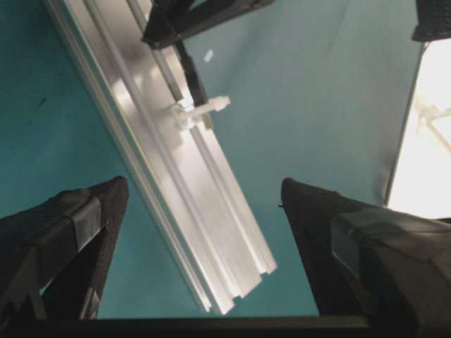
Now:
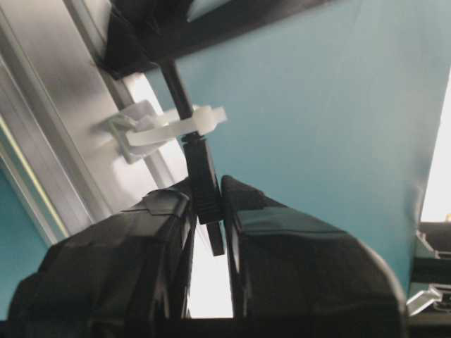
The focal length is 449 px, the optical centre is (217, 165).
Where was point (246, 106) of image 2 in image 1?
[252, 108]
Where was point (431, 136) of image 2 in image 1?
[397, 136]
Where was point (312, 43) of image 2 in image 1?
[299, 67]
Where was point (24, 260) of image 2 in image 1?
hidden
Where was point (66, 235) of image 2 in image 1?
[148, 167]
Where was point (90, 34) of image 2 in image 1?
[160, 60]
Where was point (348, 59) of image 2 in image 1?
[326, 78]
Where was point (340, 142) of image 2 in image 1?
[320, 135]
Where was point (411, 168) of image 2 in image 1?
[380, 159]
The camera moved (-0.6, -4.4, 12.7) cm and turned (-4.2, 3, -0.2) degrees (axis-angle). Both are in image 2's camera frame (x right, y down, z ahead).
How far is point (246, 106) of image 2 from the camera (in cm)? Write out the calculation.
In image 1: (252, 108)
Lens distortion: small
Corrected for the turn = (252, 108) rotated by (4.2, -3, 0.2) degrees = (229, 74)
Disparity in y = 74 - 106 = -32 px
Pixels from centre = 74 - 165 = -91 px
Depth = (focal length * move down - pixels from centre * move ahead) / disparity = (449 * (-4.4) - (-91) * 12.7) / (-32) = (-1975.6 - (-1155.7)) / (-32) = -819.9 / (-32) = 25.6 cm
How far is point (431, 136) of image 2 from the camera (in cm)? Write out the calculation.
In image 1: (397, 136)
Lens distortion: small
Corrected for the turn = (397, 136) rotated by (4.2, -3, 0.2) degrees = (372, 104)
Disparity in x = 372 - 431 = -59 px
Pixels from centre = 372 - 217 = 155 px
Depth = (focal length * move right - pixels from centre * move ahead) / disparity = (449 * (-0.6) - 155 * 12.7) / (-59) = (-269.4 - 1968.5) / (-59) = -2237.9 / (-59) = 37.9 cm
